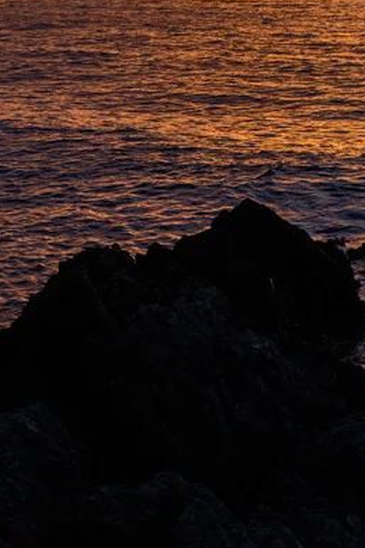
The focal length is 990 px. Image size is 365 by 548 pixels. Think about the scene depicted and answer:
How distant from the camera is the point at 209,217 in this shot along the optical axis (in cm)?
4236

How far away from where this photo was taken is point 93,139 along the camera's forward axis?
56.8 meters

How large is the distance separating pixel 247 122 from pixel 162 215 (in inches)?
863

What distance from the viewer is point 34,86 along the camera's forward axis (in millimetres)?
73437

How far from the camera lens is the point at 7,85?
242ft

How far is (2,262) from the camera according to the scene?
36827 mm

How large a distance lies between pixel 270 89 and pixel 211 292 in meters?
54.4

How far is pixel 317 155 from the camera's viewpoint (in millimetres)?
52970

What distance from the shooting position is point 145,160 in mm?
51492

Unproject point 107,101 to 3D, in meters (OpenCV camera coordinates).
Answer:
(-5.17, -11.84, 68.00)

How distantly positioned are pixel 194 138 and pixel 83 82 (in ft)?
70.4

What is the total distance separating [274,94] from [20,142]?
2313 centimetres

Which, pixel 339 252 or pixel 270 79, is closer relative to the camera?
pixel 339 252

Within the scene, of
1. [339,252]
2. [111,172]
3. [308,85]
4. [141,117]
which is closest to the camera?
[339,252]

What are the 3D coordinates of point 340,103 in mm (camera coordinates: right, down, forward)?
(10786, -11654, 67799)

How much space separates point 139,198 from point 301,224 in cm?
791

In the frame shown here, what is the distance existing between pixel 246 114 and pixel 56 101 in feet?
43.9

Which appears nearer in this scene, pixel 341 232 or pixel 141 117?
pixel 341 232

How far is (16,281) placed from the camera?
115 ft

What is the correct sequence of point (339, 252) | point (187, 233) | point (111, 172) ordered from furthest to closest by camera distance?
point (111, 172), point (187, 233), point (339, 252)

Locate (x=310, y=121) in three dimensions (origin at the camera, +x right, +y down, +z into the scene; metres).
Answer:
(8.13, -9.64, 62.82)

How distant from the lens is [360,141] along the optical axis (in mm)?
56068

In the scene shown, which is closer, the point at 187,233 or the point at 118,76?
the point at 187,233
